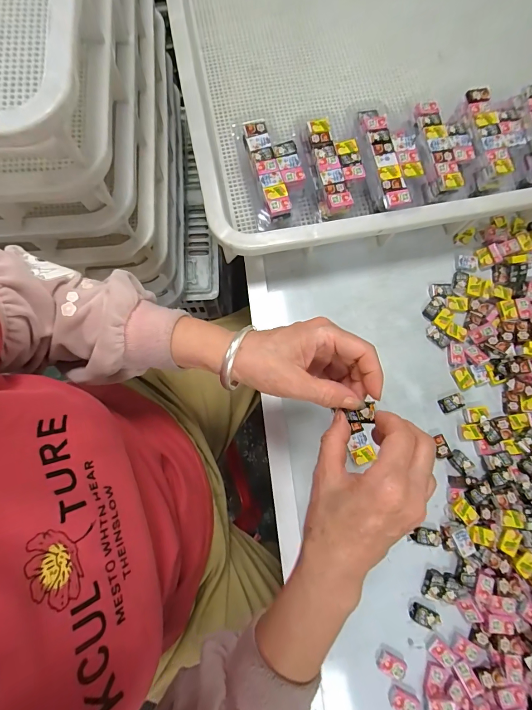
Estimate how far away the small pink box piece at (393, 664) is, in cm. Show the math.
Edges: (376, 655), (405, 674)
True size ≈ 3.5 cm
Size in the image = √((405 - 376)² + (674 - 655)²) = 35 px
Focal length ≈ 340 px
Distance from the camera = focal length · true size / size in the image = 340 · 3.5 / 35 = 34.0 cm
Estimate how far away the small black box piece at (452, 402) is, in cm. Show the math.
Edges: (439, 407), (463, 398)
True size ≈ 3.1 cm
Size in the image = √((463 - 439)² + (407 - 398)²) = 26 px
Distance from the camera = focal length · true size / size in the image = 340 · 3.1 / 26 = 40.5 cm
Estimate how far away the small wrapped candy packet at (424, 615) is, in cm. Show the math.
Edges: (409, 606), (440, 623)
True size ≈ 3.8 cm
Size in the image = √((440 - 409)² + (623 - 606)²) = 35 px
Distance from the camera = focal length · true size / size in the image = 340 · 3.8 / 35 = 36.9 cm
